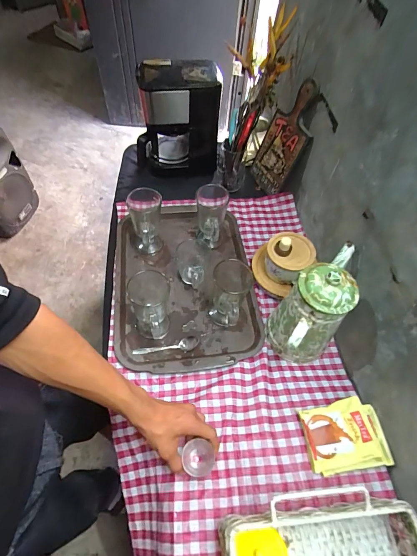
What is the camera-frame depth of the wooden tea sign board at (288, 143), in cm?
80.0
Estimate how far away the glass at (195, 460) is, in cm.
46.8
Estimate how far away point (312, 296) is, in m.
0.506
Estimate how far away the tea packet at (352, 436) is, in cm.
51.0
